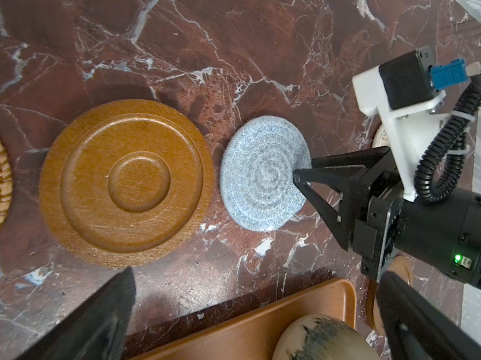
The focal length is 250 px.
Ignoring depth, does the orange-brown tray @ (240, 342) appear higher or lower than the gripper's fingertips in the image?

In the image, the orange-brown tray @ (240, 342) appears lower than the gripper's fingertips.

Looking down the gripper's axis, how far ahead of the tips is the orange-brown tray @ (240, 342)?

0.072 metres or so.

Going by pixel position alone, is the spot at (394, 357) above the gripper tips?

No.

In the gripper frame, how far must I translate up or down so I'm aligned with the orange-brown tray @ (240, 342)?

Move the gripper 0.175 metres down.

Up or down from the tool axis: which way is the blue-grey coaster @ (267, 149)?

You'd move down.

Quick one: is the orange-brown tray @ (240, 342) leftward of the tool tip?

Yes.

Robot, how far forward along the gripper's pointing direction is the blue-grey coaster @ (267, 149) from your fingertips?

0.151 metres.

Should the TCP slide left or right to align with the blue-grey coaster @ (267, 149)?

Confirmed: right.

